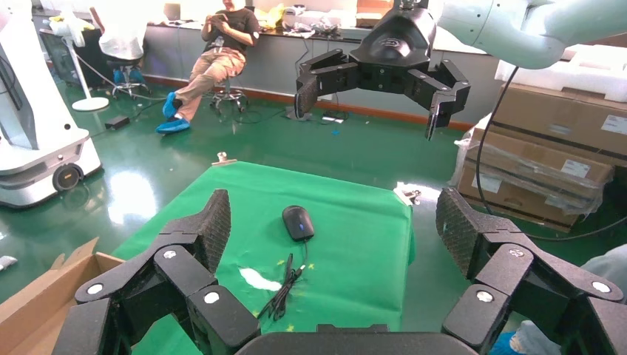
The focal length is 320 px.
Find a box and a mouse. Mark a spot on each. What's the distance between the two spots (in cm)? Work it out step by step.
Box: at (568, 121), depth ≈ 160.0 cm
Mouse: at (296, 220), depth ≈ 73.7 cm
Difference across the image ≈ 137.5 cm
Depth difference = 160.0 − 73.7 = 86.3 cm
Total distance = √(difference across the image² + depth difference²) = √(137.5² + 86.3²) = 162.3 cm
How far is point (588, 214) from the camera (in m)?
1.909
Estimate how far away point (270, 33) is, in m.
3.299
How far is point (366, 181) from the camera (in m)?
2.341
